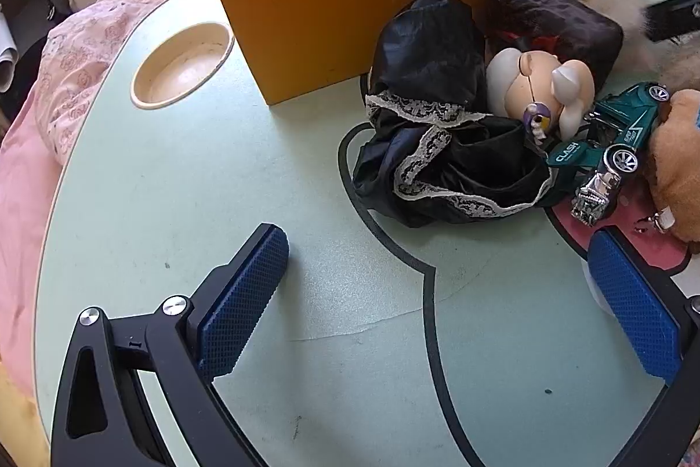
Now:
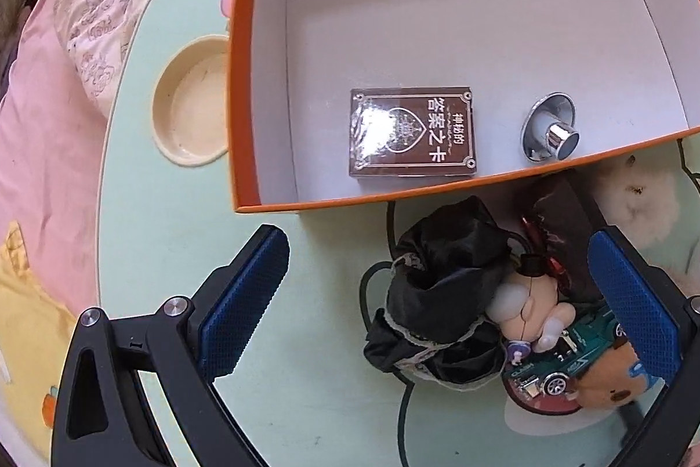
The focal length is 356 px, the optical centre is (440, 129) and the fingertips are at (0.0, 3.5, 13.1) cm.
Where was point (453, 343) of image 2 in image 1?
[463, 122]
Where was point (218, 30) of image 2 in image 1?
[200, 20]
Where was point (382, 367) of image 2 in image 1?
[379, 189]
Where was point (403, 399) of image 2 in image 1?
[426, 299]
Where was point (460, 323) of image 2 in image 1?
[454, 84]
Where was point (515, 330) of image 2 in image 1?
[523, 94]
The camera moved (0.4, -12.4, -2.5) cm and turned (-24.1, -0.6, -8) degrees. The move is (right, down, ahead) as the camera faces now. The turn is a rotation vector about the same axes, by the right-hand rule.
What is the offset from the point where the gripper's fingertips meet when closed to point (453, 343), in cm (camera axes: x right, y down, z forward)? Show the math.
Same point in image 1: (463, 122)
Lens distortion: too large to triangulate
Depth ~ 12.2 cm
Right of the camera ~ 0.5 cm
Down from the camera ~ 8.5 cm
From the fingertips = (right, down, depth) - fingertips = (0.5, 8.5, 12.2) - (0.0, 3.5, 13.1) = (0.5, 5.0, -0.9) cm
Would closing now pinch that exact spot? no
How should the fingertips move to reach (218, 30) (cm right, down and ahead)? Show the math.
Same point in image 1: (200, 20)
Lens distortion: too large to triangulate
Depth ~ 19.2 cm
Right of the camera ~ -14.5 cm
Down from the camera ~ -6.4 cm
From the fingertips = (right, down, depth) - fingertips = (-14.5, -6.4, 19.2) - (0.0, 3.5, 13.1) = (-14.5, -9.9, 6.1) cm
Would closing now pinch that exact spot? no
